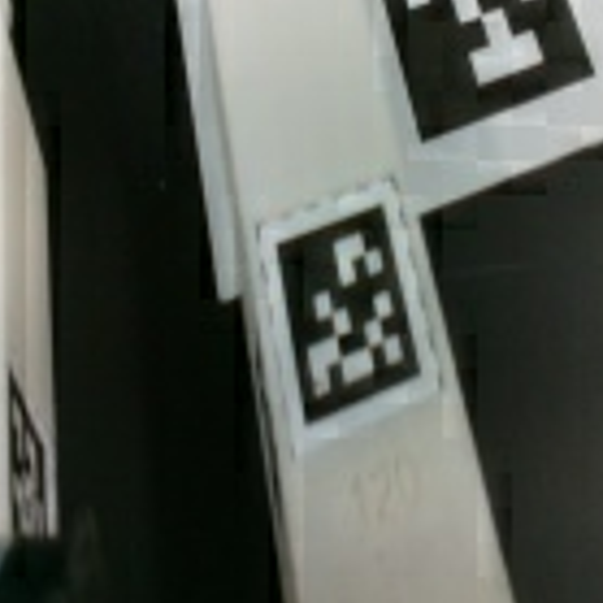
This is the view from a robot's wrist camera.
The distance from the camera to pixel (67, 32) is 17.1 centimeters.
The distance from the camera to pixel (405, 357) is 11.2 centimeters.
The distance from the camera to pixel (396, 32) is 17.2 centimeters.
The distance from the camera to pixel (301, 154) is 12.4 centimeters.
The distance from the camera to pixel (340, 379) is 11.1 centimeters.
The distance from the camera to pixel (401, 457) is 10.7 centimeters.
